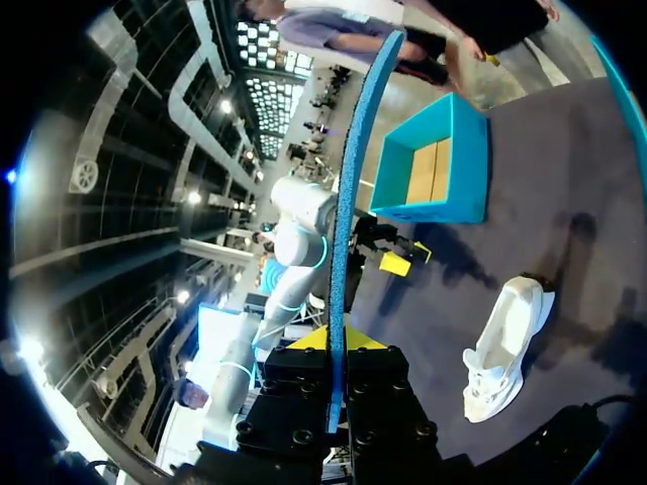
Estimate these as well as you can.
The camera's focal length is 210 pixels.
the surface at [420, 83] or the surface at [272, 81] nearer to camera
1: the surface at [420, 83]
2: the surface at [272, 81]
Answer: 1
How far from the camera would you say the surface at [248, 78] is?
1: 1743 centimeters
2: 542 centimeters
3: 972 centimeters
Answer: 2
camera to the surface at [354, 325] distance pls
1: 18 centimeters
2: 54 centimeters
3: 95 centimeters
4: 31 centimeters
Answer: 3
